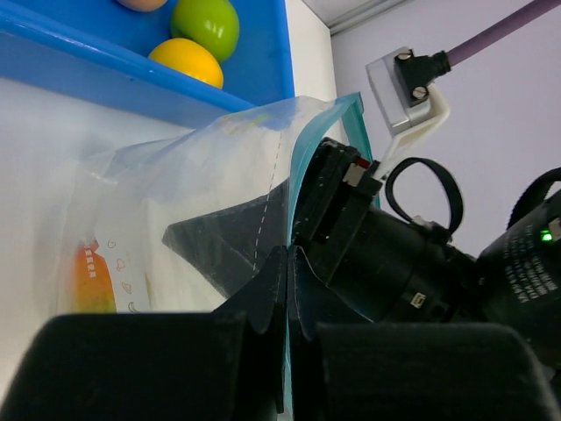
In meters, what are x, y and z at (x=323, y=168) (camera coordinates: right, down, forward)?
(0.019, -0.021, 0.170)

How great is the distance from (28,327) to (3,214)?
0.296ft

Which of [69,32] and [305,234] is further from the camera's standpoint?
[69,32]

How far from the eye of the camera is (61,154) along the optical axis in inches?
11.89

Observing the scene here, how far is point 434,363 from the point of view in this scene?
0.103ft

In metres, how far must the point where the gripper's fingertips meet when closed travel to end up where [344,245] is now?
0.032

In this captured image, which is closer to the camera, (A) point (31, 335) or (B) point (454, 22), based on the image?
(A) point (31, 335)

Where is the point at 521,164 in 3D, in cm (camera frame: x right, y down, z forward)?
(43.7, -8.6, 62.6)

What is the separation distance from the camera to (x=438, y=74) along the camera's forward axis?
0.529 ft

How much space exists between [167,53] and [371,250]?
0.956 feet

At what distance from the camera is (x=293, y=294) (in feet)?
0.310

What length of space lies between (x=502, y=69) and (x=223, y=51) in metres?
0.562

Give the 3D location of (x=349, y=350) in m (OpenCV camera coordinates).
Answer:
(0.006, 0.013, 0.032)

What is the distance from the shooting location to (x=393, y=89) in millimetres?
168

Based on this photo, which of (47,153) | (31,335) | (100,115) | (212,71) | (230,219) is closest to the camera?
(230,219)

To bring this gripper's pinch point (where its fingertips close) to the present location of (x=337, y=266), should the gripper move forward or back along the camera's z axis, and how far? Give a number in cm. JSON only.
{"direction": "forward", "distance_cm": 2.2}

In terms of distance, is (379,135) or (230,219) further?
(379,135)

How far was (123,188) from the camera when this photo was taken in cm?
32.3

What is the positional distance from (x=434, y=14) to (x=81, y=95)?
29.14 inches

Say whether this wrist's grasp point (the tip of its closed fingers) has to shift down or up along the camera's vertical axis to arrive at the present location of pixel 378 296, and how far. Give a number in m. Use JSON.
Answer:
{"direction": "down", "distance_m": 0.024}

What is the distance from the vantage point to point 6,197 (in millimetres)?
265

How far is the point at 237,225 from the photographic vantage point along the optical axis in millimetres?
191

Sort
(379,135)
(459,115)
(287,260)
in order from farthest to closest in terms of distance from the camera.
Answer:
1. (379,135)
2. (459,115)
3. (287,260)

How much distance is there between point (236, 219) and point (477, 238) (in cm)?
61.8

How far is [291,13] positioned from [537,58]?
474 millimetres

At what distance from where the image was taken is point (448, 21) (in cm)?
71.9

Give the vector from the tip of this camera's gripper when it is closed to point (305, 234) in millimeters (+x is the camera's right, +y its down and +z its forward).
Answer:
(9, -8, 19)
